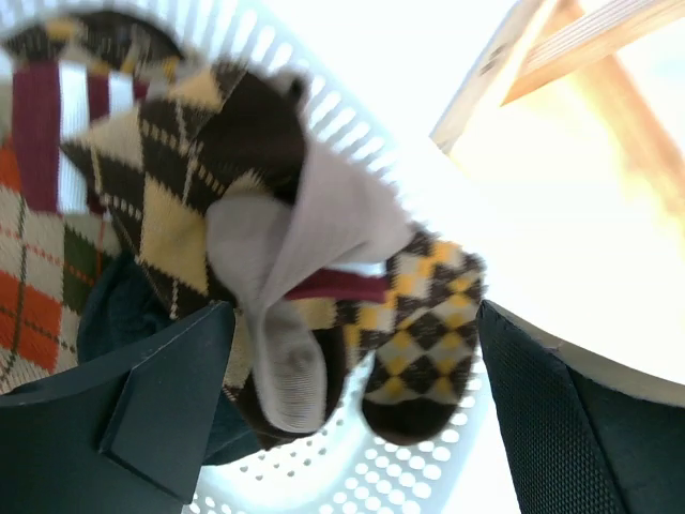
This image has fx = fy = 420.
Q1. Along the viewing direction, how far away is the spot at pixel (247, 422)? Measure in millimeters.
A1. I'd say 203 millimeters.

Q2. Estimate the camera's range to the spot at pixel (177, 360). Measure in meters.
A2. I'd say 0.105 meters.

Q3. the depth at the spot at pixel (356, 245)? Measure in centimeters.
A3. The camera is 18.8 centimeters from the spot at pixel (356, 245).

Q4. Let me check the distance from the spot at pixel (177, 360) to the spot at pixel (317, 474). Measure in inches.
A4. Estimated: 8.2 inches.

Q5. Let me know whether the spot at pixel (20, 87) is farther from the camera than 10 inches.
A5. No

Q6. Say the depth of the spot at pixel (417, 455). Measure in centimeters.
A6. The camera is 25.7 centimeters from the spot at pixel (417, 455).

